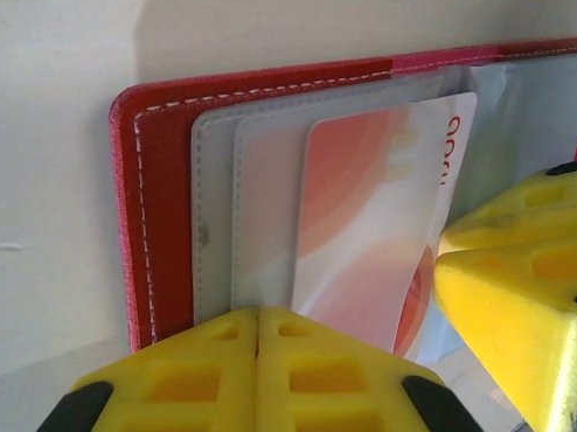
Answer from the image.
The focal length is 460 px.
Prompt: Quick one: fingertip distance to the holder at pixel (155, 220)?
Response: The distance from the fingertips to the holder at pixel (155, 220) is 3.6 cm.

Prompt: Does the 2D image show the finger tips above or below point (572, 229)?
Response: In the 2D image, the finger tips are below point (572, 229).

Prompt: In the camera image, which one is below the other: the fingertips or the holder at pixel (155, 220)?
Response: The fingertips appear below the holder at pixel (155, 220) in the camera image.

